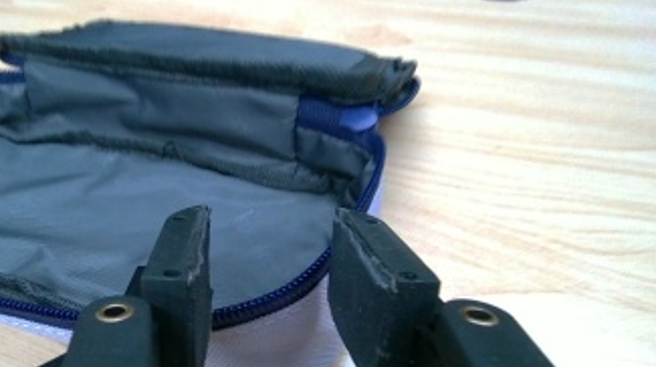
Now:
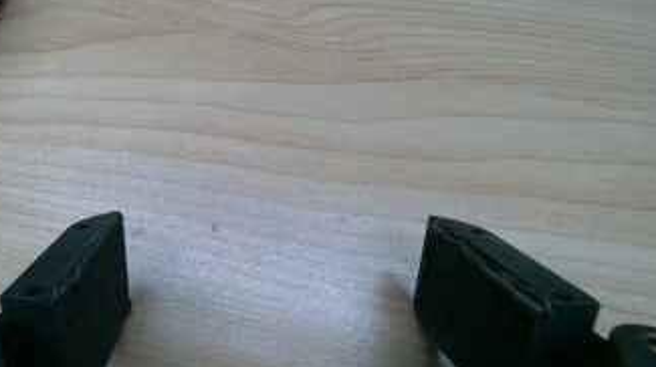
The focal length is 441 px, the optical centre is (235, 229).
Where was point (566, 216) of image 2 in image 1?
out of view
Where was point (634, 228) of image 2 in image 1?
out of view
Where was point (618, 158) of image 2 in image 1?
out of view
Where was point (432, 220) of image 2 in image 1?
on the gripper
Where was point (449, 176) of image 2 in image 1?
out of view
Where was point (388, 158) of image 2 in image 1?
out of view
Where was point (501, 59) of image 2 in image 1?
out of view
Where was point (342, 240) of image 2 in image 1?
out of view
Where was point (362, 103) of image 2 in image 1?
out of view
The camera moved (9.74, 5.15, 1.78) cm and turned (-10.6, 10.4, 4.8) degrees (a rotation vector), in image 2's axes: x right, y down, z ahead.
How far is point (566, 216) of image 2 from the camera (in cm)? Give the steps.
Match in image 1: out of view, so can't triangulate
Estimated depth ≈ 11.5 cm
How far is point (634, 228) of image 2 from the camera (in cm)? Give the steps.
Match in image 1: out of view, so can't triangulate
Estimated depth ≈ 11.3 cm
